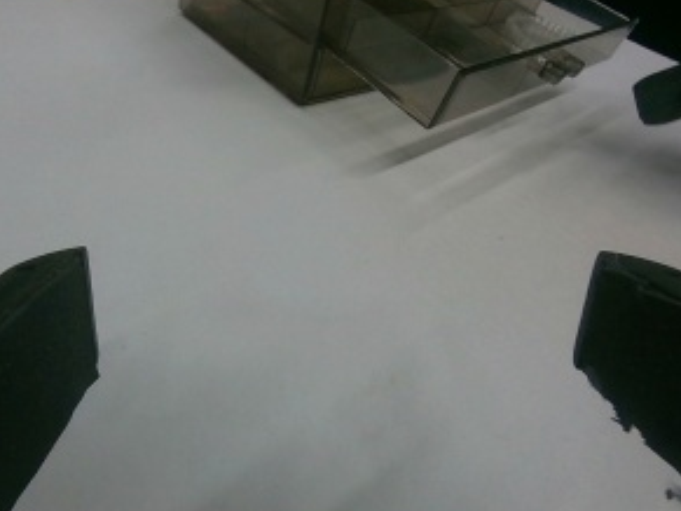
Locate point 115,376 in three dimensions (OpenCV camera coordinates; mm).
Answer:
(-67, 36, 145)

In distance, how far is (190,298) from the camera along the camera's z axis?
0.564ft

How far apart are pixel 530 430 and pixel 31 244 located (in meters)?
0.182

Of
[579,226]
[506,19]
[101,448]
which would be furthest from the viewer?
[506,19]

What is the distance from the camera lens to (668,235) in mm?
293

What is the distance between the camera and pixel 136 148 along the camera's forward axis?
220 mm

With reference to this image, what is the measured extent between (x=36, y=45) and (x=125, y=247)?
160 millimetres

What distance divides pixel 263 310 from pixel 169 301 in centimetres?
3.3

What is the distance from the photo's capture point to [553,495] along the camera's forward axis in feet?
0.529

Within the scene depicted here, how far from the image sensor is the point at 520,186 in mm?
287

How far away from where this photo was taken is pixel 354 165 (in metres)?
0.258

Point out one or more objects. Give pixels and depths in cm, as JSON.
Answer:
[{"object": "drawer box", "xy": [377, 26], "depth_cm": 24.2}]

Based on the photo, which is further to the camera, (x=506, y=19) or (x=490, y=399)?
(x=506, y=19)

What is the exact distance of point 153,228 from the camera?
189 mm

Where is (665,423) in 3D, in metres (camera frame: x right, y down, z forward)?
(0.046, 0.024, 0.077)

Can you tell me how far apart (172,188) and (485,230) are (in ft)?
0.480

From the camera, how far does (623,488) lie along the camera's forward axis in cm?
17.1

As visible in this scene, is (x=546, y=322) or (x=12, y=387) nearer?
(x=12, y=387)
